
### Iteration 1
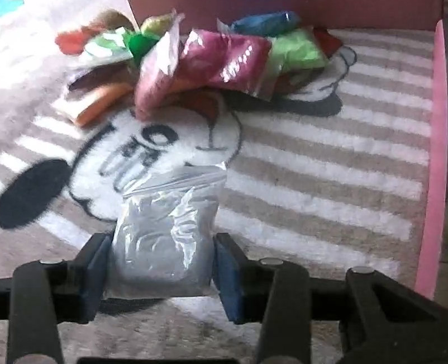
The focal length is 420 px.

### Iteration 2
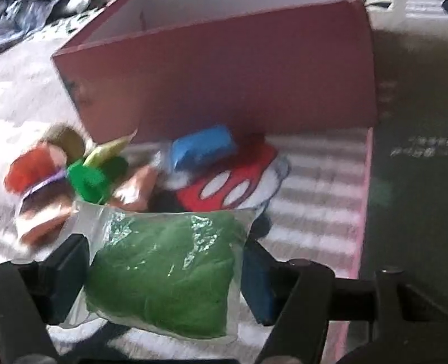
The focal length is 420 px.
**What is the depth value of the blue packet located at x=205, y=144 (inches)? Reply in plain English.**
I'd estimate 12.9 in.

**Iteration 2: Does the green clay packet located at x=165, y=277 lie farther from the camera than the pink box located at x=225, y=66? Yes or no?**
No.

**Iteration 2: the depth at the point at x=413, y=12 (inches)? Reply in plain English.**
18.3 in, roughly.

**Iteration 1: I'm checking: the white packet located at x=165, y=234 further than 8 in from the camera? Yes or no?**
No.

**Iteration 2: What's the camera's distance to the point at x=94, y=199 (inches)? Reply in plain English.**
12.5 in or so.

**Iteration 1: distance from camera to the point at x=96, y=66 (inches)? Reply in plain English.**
I'd estimate 11.6 in.

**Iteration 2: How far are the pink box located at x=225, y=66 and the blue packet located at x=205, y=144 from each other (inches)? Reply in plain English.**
Just about 2.5 in.

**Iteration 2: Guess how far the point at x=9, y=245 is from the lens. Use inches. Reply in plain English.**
12.7 in from the camera.

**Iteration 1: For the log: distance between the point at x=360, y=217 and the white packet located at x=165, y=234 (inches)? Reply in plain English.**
Looks like 4.1 in.

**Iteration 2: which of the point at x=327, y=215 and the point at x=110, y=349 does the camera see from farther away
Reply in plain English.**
I think the point at x=327, y=215.

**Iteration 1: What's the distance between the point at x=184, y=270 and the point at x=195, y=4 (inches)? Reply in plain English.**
approx 11.0 in

